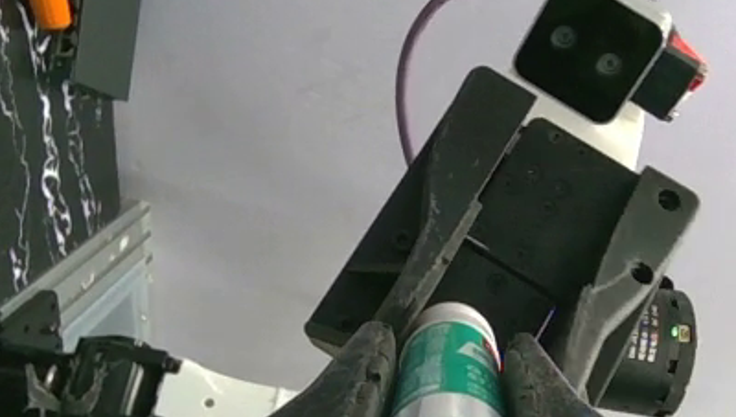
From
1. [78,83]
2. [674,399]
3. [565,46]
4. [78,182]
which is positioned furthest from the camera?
[78,182]

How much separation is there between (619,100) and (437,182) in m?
0.092

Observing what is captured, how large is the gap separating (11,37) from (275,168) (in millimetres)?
287

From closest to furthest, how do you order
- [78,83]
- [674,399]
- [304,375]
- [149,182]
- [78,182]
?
1. [674,399]
2. [78,83]
3. [78,182]
4. [149,182]
5. [304,375]

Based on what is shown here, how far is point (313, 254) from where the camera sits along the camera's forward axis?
2.898ft

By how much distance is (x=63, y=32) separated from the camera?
0.688m

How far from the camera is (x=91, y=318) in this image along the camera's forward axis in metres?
0.807

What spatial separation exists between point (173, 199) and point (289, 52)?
0.213 metres

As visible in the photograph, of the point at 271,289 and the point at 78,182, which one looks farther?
the point at 271,289

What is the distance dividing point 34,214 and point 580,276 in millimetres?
568

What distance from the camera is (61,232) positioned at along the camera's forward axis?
744 mm

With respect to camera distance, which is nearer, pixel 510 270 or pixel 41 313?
pixel 510 270

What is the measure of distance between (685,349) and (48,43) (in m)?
0.573

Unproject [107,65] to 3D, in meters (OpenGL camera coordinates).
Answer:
(-0.228, 0.127, -0.742)

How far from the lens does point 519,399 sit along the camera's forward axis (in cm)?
10.3

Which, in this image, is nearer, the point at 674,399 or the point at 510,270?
the point at 510,270

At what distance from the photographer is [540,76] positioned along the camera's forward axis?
27.9cm

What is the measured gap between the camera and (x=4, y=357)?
0.630 metres

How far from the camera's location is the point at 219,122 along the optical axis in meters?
0.843

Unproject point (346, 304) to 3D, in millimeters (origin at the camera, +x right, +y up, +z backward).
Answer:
(-5, -28, -232)

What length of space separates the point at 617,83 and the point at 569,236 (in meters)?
0.061

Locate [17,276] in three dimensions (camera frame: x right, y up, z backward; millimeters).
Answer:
(-283, -56, -681)

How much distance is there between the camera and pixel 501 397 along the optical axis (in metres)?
0.117
